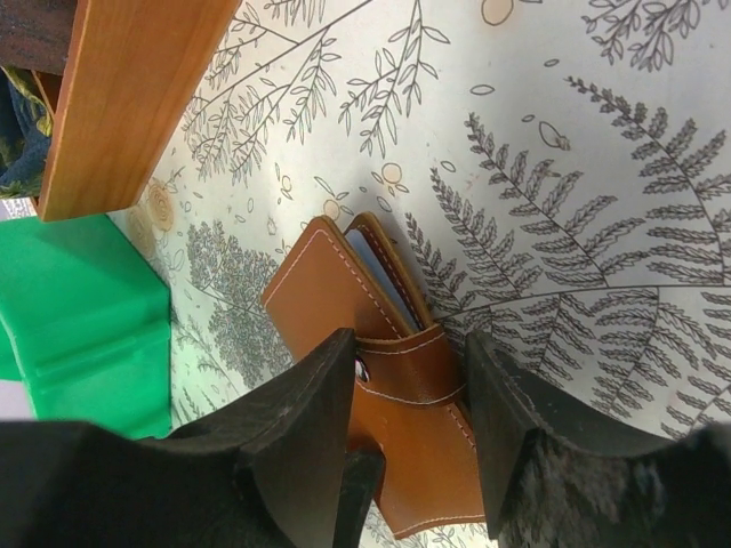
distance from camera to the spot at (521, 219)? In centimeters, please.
12.7 centimeters.
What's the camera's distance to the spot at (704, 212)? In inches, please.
3.8 inches.
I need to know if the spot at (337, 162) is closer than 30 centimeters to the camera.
Yes.
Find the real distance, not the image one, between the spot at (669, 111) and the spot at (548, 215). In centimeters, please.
3.5 centimeters.
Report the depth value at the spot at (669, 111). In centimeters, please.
9.6 centimeters.
